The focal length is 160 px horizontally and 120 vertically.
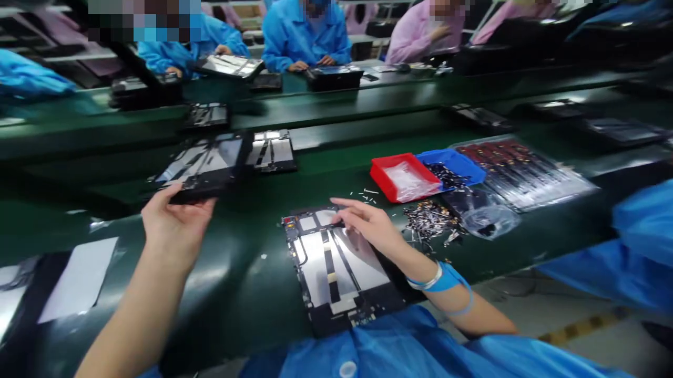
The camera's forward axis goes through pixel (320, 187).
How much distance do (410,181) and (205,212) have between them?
425 millimetres

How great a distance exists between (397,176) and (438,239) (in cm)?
20.1

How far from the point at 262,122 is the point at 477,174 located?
0.777 metres

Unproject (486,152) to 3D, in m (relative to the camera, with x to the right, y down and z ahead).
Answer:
(0.464, -0.129, 0.456)

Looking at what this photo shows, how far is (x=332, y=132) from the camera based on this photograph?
23.31 inches

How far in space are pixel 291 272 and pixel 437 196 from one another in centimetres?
39.1

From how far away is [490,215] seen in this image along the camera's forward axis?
314 mm

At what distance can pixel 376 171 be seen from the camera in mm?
389

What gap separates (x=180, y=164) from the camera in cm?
29.0

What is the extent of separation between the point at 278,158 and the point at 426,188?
38.3cm

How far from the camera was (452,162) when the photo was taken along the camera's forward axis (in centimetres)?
42.9

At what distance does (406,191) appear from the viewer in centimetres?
35.1

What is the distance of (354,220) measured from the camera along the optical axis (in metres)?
0.246

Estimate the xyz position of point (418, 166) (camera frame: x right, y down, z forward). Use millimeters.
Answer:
(231, -65, 385)

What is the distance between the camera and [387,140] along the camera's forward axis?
51.7 centimetres

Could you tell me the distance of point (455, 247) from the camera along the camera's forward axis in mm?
329

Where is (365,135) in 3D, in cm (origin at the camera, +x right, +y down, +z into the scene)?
(15.4, -24.1, 56.3)
